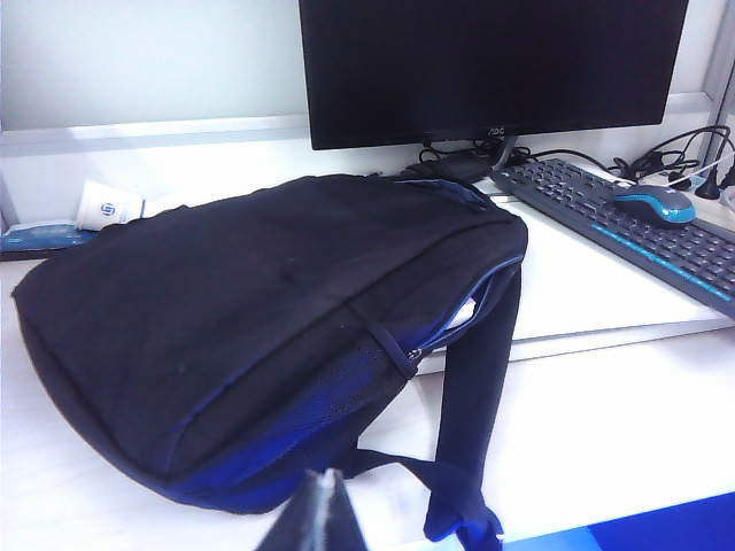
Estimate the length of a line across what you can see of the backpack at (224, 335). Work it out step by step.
True size ≈ 40.8 cm
Edge pixels: (19, 319), (507, 359)
Size in pixels = sqrt((507 - 19)^2 + (359 - 319)^2) = 490 px
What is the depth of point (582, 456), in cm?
43.9
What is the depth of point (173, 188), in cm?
79.0
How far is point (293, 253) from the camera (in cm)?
45.5
